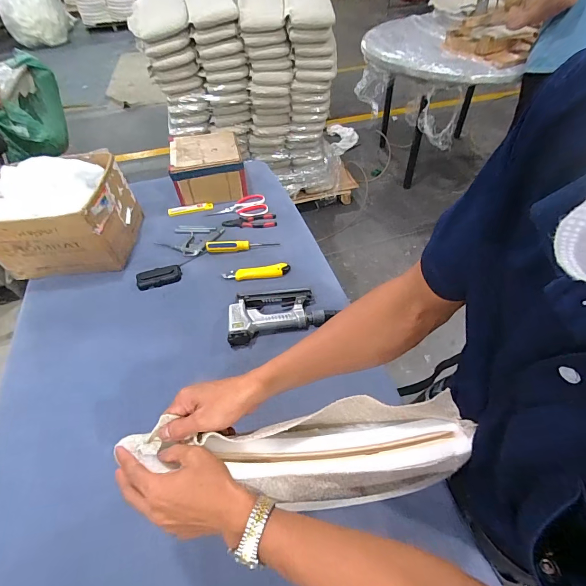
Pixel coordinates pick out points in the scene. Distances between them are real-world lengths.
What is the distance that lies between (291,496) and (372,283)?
164.3cm

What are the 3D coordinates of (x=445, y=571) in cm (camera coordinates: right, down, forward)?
(13.1, 23.9, 29.5)

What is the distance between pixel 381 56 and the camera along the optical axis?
73.44 inches

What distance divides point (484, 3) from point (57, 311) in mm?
2288

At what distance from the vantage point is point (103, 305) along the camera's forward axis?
827 millimetres

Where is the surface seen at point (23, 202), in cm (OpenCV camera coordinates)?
(-64.3, -21.5, 81.7)

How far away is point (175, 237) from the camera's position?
0.983m

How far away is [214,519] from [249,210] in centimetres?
86.0

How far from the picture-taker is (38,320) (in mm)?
797

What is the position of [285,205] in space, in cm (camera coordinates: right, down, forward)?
(-2.5, -27.7, 108.7)

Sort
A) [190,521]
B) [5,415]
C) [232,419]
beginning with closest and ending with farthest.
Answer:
[190,521]
[232,419]
[5,415]

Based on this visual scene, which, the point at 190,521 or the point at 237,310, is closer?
the point at 190,521

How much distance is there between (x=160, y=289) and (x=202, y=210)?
325 millimetres

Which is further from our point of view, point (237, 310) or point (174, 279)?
point (174, 279)

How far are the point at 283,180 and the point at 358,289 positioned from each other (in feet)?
2.641

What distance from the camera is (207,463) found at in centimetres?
36.1

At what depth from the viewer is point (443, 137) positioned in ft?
6.426

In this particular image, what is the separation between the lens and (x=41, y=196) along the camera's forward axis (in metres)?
0.817

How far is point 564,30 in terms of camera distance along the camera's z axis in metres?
1.378

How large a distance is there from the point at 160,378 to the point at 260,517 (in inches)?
18.70

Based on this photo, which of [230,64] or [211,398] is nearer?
[211,398]

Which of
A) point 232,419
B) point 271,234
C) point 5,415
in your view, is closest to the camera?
point 232,419

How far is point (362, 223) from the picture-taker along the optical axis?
2.221 metres
